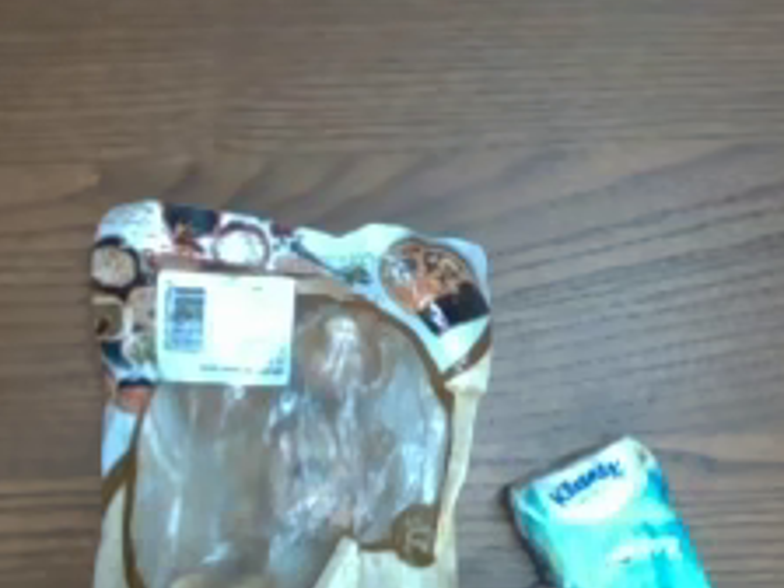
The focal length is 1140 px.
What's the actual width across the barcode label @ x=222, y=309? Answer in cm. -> Just about 4.7 cm.
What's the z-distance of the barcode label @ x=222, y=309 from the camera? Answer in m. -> I'd say 0.410 m.
